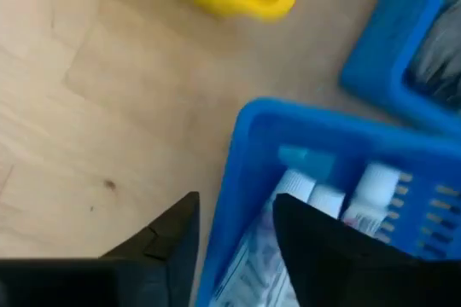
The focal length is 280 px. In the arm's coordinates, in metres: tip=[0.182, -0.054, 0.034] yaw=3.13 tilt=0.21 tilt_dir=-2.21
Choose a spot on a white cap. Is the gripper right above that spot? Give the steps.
White cap: at (375, 191)
Going straight down, the gripper lands at: (217, 172)
Gap right in the image ~ 0.079 m
Gap up in the image ~ -0.006 m
Image right, in the arm's axes = (cos(yaw), sin(yaw)) = (cos(3.13), sin(3.13)) = (-1.000, 0.012)
Image up, in the arm's axes = (-sin(yaw), cos(yaw)) = (-0.012, -1.000)
Move = gap right * image right + gap up * image up = 0.079 * (-1.000, 0.012) + (-0.006) * (-0.012, -1.000) = (-0.079, 0.007) m
New position = tip + move = (0.182, -0.054) + (-0.079, 0.007) = (0.103, -0.047) m
Distance to move = sqrt((-0.079)**2 + 0.007**2) = 0.079 m
Lined up (within 0.02 m)? 0.079 >= 0.02, so no
